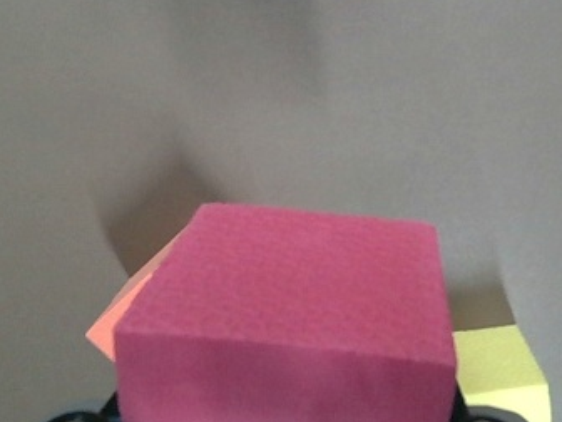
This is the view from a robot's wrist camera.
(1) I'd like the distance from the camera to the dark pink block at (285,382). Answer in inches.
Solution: I'd say 4.6 inches.
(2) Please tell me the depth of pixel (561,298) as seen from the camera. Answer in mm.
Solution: It's about 332 millimeters away.
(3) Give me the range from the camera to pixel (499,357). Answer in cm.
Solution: I'd say 31.2 centimeters.
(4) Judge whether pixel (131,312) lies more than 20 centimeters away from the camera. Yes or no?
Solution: no
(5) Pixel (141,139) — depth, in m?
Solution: Roughly 0.332 meters.
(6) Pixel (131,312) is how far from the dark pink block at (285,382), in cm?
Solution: Estimated: 3.0 centimeters.
